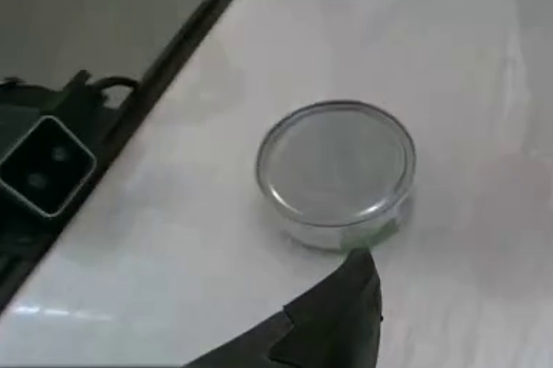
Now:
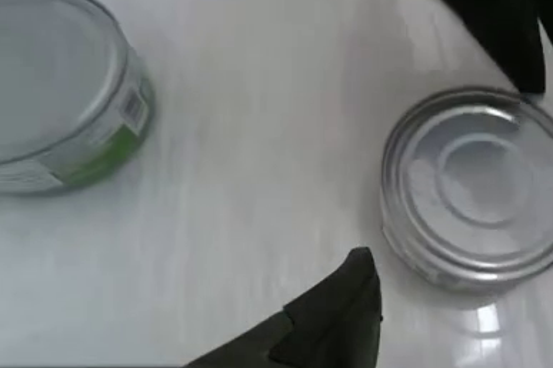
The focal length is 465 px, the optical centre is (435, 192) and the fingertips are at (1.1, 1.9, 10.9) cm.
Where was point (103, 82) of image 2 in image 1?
[393, 185]
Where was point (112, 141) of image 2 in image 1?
[384, 228]
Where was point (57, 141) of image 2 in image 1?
[356, 221]
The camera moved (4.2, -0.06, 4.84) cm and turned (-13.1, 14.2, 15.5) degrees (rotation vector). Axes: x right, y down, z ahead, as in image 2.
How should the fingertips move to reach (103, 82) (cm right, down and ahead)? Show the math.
In image 1: (393, 185)
Lens distortion: small
Without the rotation = (393, 185) rotated by (13.1, -14.2, -15.5) degrees = (254, 103)
Disparity in x = 254 - 103 = 151 px
Pixels from centre = 254 - 435 = -181 px
Depth = (focal length · move right - pixels from centre · move ahead) / disparity = (465 · 4.2 - (-181) · 4.84) / 151 = (1953 - (-876.04)) / 151 = 2829.04 / 151 = 18.7 cm
Right of the camera ≈ -13.6 cm
Down from the camera ≈ -4.5 cm
Offset = (right, down, depth) - fingertips = (-13.6, -4.5, 18.7) - (1.1, 1.9, 10.9) = (-14.7, -6.4, 7.8) cm
Is that point where the fingertips would close? no
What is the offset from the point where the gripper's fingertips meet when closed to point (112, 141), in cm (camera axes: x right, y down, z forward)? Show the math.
In image 1: (384, 228)
Lens distortion: small
Without the rotation = (384, 228) rotated by (13.1, -14.2, -15.5) degrees = (260, 150)
Disparity in x = 260 - 112 = 148 px
Pixels from centre = 260 - 435 = -175 px
Depth = (focal length · move right - pixels from centre · move ahead) / disparity = (465 · 4.2 - (-175) · 4.84) / 148 = (1953 - (-847)) / 148 = 2800 / 148 = 18.9 cm
Right of the camera ≈ -13.3 cm
Down from the camera ≈ -2.1 cm
Offset = (right, down, depth) - fingertips = (-13.3, -2.1, 18.9) - (1.1, 1.9, 10.9) = (-14.4, -4.0, 8.0) cm
Is that point where the fingertips would close? no
